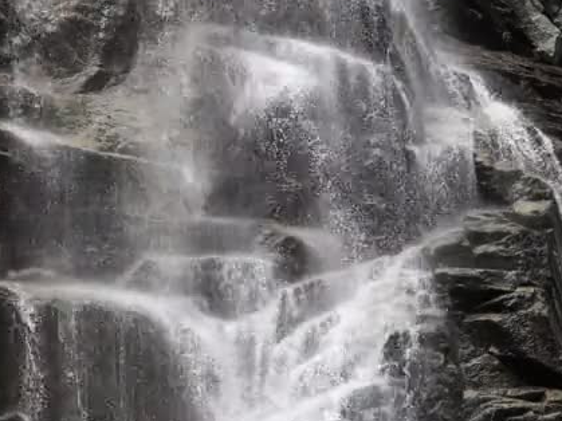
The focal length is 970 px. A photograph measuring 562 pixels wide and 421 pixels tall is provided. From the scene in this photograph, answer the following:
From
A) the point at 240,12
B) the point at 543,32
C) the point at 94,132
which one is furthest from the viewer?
the point at 543,32

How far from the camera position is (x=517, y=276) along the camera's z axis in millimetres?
15393

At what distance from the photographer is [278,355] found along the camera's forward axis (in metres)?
15.2

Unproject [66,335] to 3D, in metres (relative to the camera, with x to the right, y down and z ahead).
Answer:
(-3.23, 1.89, 14.79)

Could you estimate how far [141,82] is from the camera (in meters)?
19.9

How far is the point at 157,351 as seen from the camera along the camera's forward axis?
50.2 ft

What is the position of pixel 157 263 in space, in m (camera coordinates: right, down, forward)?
(-2.16, 0.93, 17.07)

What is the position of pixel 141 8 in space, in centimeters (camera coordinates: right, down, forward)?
(-304, -440, 2126)

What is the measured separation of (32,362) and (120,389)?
1.37 m

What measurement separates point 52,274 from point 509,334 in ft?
25.6

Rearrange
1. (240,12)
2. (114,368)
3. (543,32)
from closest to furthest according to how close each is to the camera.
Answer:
1. (114,368)
2. (240,12)
3. (543,32)

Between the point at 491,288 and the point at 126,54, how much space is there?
9.59 meters

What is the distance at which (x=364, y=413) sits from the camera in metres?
13.5

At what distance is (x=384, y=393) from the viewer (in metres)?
13.6

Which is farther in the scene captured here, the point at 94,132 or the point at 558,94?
the point at 558,94

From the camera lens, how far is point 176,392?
603 inches

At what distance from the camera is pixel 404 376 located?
1372 centimetres

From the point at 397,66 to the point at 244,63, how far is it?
3963 mm

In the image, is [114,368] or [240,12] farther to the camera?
[240,12]

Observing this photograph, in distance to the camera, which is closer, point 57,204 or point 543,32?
point 57,204

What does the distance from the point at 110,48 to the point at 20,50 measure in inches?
70.8

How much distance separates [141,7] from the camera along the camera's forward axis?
21278mm

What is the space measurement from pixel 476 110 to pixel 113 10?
8.73m
